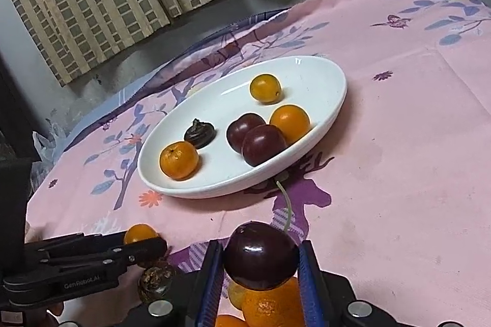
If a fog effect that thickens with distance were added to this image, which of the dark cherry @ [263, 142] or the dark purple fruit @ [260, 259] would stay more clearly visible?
the dark purple fruit

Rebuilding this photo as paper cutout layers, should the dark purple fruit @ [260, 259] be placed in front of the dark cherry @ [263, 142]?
yes

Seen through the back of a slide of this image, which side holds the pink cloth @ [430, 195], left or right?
left

